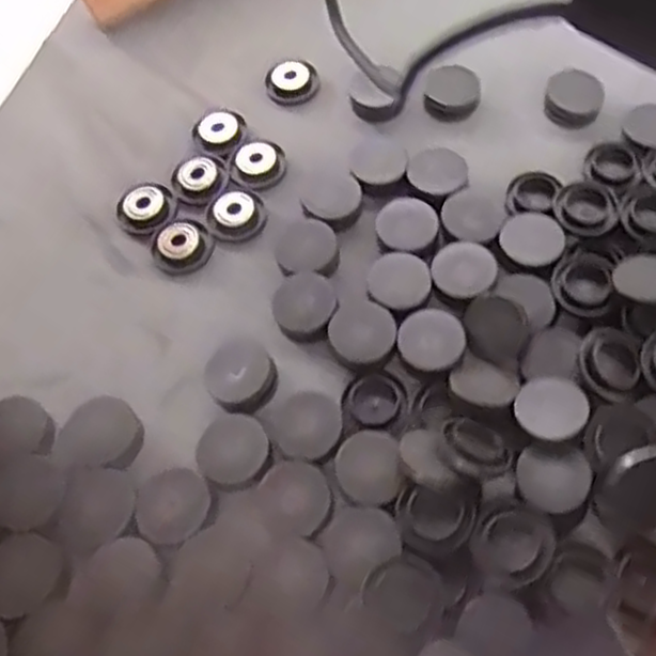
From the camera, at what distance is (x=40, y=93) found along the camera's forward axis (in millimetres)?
514

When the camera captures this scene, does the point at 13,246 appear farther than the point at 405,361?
Yes

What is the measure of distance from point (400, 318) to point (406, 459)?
0.075 metres

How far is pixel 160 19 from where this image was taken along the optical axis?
528 mm

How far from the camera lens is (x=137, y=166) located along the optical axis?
0.476m

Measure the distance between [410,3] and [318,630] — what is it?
0.430 m

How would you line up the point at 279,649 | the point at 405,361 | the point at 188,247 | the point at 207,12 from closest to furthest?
the point at 279,649 < the point at 405,361 < the point at 188,247 < the point at 207,12

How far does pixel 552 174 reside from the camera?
43.4 cm

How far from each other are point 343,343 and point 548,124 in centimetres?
18.3

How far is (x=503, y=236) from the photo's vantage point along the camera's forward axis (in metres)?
0.415

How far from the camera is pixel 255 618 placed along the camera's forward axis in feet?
1.181

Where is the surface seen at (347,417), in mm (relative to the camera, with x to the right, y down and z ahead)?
(10, 41, 383)

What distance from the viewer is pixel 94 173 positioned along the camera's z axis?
0.477m

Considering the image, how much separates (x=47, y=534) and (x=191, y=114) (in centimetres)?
24.9

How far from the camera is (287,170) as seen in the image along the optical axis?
0.471 m

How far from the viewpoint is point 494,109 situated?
1.537 ft

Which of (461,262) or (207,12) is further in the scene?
(207,12)

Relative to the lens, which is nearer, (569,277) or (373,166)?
(569,277)

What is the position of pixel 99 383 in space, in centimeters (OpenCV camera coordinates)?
(-11.2, 2.6, 41.4)

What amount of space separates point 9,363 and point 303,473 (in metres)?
0.163

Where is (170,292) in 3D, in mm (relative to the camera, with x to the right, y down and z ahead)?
(-83, -20, 439)

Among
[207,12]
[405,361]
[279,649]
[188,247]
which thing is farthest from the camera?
[207,12]

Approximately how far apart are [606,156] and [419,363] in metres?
0.167
